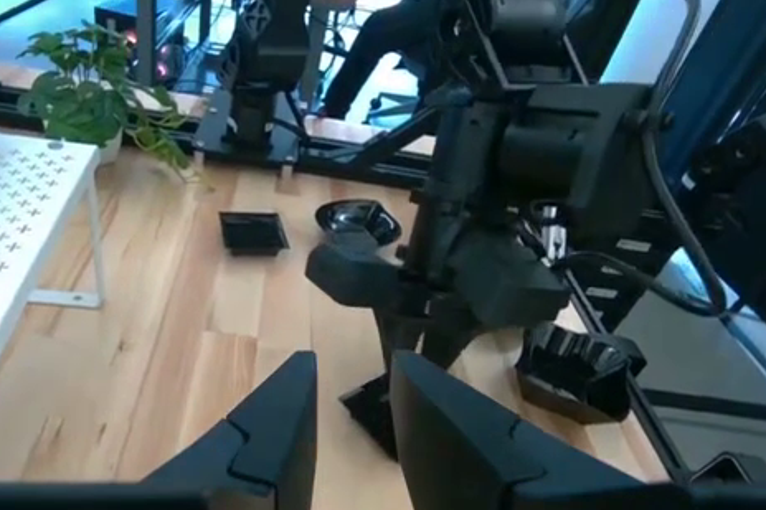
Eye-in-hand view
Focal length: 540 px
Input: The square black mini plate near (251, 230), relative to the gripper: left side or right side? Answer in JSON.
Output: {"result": "left"}
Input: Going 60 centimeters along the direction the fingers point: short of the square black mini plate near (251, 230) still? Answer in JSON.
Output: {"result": false}
